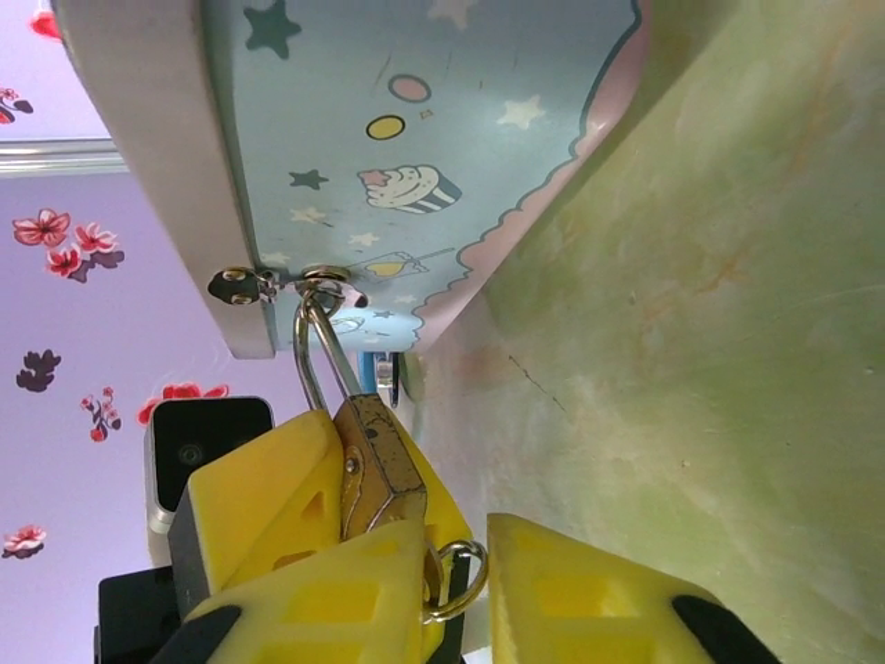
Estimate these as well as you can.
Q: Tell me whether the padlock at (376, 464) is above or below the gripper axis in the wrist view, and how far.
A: up: 0.8cm
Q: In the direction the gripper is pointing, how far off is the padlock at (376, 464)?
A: 1.2cm
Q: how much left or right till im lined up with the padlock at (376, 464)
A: left: 1.5cm
